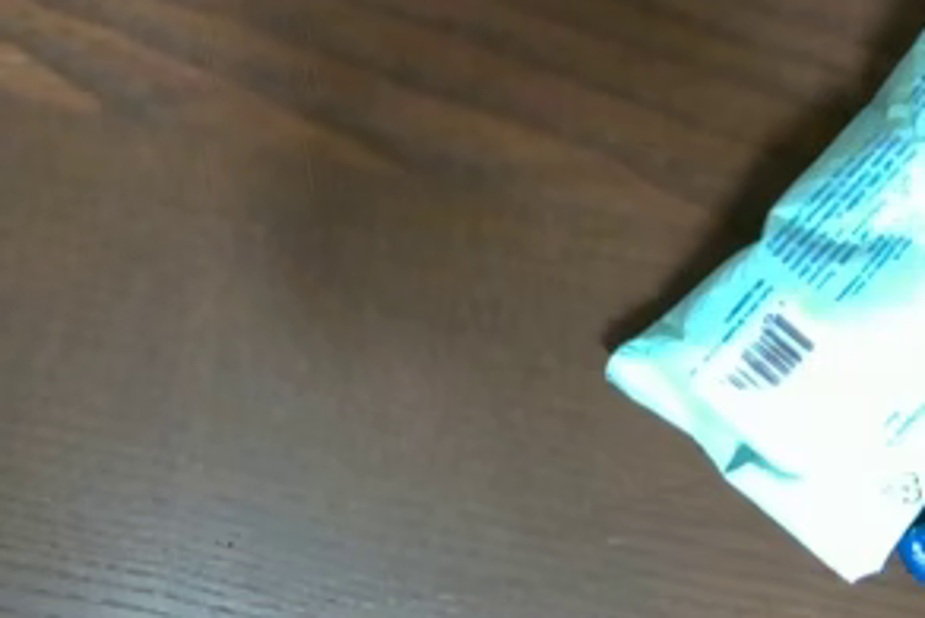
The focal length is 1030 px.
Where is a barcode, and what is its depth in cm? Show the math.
Location: (780, 343)
Edges: (742, 389), (793, 328)
Size in the image = √((793 - 742)² + (389 - 328)²) = 80 px
Actual size ≈ 1.8 cm
Distance from the camera = focal length · actual size / size in the image = 1030 · 1.8 / 80 = 23.2 cm
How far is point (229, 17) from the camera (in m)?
0.26
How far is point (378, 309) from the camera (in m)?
0.26
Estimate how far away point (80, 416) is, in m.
0.26
